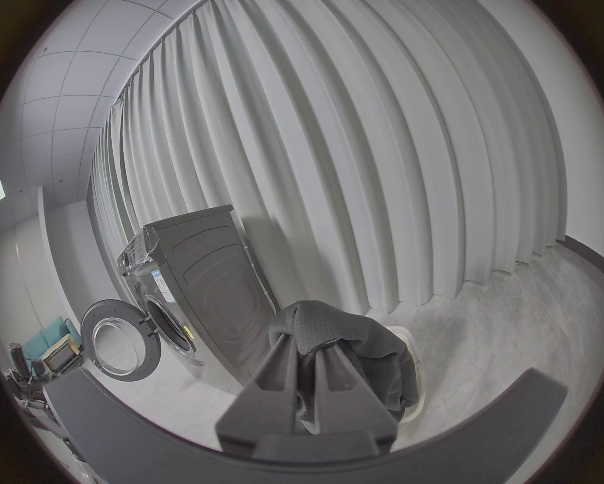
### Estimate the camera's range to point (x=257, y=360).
23.5 in

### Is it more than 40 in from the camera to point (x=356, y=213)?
no

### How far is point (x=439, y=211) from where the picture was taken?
25.0 in

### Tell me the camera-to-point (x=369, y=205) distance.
27.0 in

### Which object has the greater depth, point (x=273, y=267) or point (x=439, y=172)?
point (x=273, y=267)

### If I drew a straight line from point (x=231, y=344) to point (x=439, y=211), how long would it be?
42.0 in

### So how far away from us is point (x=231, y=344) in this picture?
20.1 in

